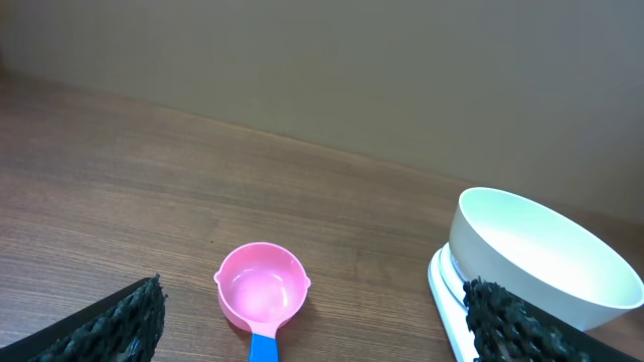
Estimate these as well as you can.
Question: fingertips to the pink scoop under 10 cm?
[1] Yes [2] No
Answer: 2

Question: Would a 9.1 cm advance of the TCP along its approach vector fall short of the empty white bowl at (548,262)?
[1] Yes [2] No
Answer: 1

Question: Which way to the empty white bowl from the tool tip, left or right?
[1] right [2] left
Answer: 1

